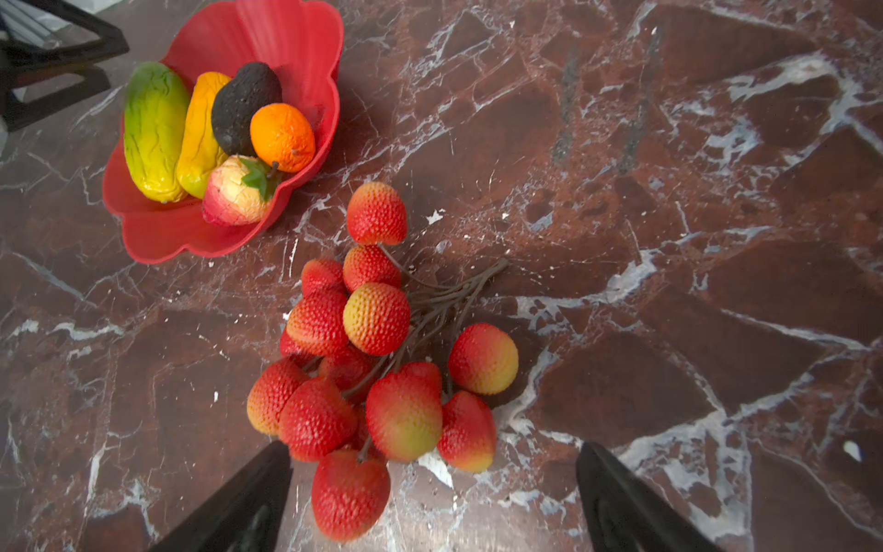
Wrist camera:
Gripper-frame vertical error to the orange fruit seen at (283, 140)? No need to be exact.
up: 7 cm
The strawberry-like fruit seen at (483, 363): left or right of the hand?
right
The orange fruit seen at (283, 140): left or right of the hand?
left
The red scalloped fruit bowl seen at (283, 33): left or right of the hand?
left
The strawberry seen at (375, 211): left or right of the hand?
left
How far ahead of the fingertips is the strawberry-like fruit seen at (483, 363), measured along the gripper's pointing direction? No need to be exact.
7 cm
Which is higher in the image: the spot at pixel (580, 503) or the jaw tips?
the jaw tips
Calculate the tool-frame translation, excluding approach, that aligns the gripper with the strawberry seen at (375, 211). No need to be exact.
left: 3 cm; up: 4 cm
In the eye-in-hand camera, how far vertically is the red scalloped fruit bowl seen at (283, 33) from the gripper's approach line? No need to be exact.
up: 15 cm
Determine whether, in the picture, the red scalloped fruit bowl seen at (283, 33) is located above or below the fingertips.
above
